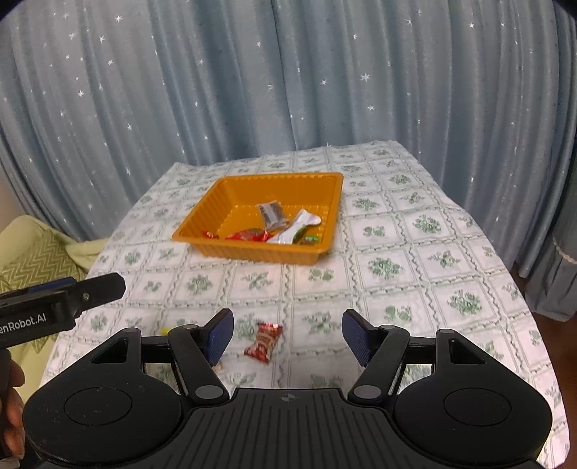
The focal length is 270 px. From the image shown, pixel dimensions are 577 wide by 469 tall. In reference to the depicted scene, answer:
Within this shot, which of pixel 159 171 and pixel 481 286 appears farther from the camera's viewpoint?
pixel 159 171

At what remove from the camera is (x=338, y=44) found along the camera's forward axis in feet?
2.089

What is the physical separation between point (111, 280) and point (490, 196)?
4.456ft

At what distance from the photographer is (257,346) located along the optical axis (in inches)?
12.49

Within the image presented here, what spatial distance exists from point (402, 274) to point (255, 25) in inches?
28.86

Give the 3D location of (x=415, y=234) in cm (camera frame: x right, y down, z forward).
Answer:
(22.3, -2.6, 43.2)

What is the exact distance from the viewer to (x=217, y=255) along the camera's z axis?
18.46 inches

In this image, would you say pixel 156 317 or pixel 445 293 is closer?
pixel 445 293

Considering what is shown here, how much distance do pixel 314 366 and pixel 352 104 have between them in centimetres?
77.0

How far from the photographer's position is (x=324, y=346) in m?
0.317

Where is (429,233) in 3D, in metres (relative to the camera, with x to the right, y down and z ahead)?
(0.248, -0.027, 0.427)

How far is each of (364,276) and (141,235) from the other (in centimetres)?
51.5

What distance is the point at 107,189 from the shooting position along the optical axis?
949 mm

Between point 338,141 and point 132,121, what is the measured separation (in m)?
0.737

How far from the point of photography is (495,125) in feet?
2.420

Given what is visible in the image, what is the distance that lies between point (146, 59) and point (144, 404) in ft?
3.205

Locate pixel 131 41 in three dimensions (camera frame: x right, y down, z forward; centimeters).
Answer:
(-51.3, -68.3, 57.4)

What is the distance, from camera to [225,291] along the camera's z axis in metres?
0.417

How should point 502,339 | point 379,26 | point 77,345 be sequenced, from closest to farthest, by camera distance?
1. point 502,339
2. point 77,345
3. point 379,26

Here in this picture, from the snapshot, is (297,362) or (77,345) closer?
(297,362)

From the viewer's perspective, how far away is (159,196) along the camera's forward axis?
73.7 cm

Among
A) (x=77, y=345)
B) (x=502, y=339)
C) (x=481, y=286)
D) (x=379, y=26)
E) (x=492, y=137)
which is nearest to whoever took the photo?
(x=502, y=339)

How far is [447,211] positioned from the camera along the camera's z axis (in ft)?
1.494
